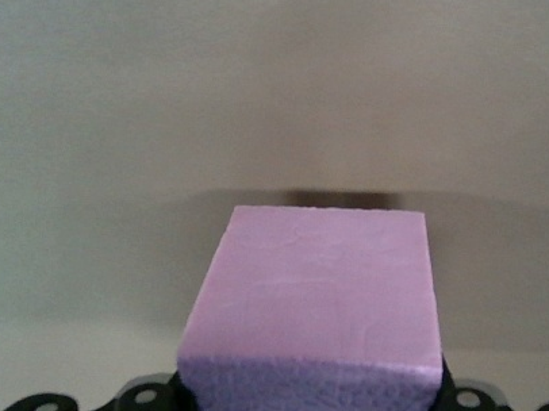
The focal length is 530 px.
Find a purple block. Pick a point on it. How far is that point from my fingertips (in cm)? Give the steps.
Where the fingertips would meet: pixel (321, 366), depth ≈ 16.4 cm
Purple block: pixel (310, 352), depth ≈ 11.1 cm
Forward = object depth − fingertip depth = 11.1 − 16.4 = -5.3 cm
Right of the fingertips ≈ 0.1 cm
Down from the fingertips ≈ -2.3 cm
Total distance = √(forward² + right² + down²) = √((-5.3)² + 0.1² + (-2.3)²) = 5.8 cm
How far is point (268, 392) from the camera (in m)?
0.113
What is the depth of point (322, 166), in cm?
17.4
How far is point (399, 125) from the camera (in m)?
0.165
